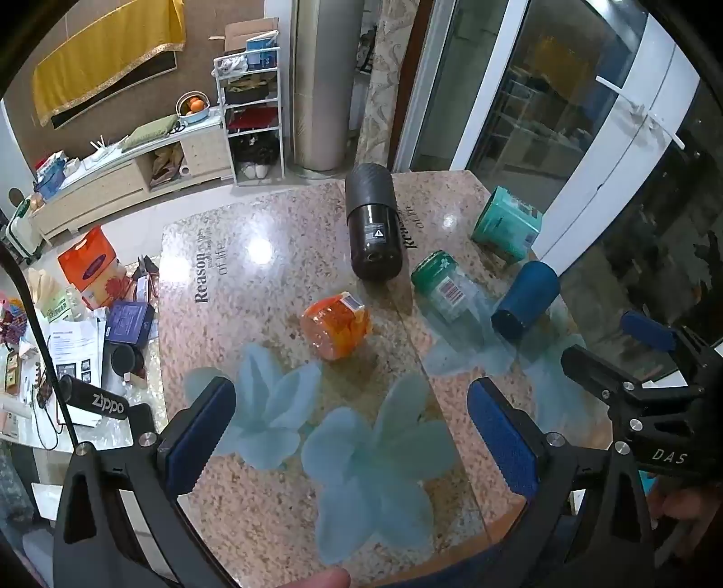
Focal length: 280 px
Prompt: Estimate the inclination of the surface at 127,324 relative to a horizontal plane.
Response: 1°.

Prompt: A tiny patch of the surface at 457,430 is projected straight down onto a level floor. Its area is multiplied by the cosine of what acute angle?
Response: 0°.

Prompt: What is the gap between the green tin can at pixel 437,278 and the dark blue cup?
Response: 56mm.

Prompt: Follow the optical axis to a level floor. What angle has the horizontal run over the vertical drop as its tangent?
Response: 30°.

